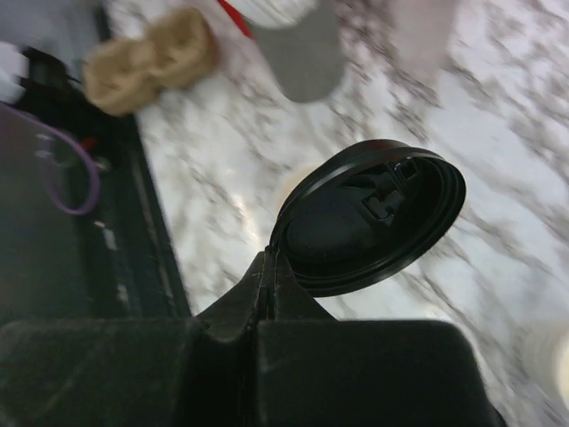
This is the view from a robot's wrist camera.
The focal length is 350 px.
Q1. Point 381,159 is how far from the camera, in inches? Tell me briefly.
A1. The distance between the lens and point 381,159 is 5.3 in.

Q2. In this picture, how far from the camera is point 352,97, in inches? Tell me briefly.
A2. The z-distance from the camera to point 352,97 is 19.3 in.

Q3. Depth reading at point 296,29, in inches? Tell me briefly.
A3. In camera coordinates, point 296,29 has a depth of 14.3 in.

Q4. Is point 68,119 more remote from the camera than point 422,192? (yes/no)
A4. yes

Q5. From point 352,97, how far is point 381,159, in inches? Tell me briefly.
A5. The vector from point 352,97 to point 381,159 has a length of 15.2 in.

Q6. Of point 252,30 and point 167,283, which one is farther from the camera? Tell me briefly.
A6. Of point 167,283 and point 252,30, the more distant from the viewpoint is point 167,283.

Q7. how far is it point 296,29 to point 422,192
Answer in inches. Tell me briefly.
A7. The direct distance between point 296,29 and point 422,192 works out to 10.8 in.

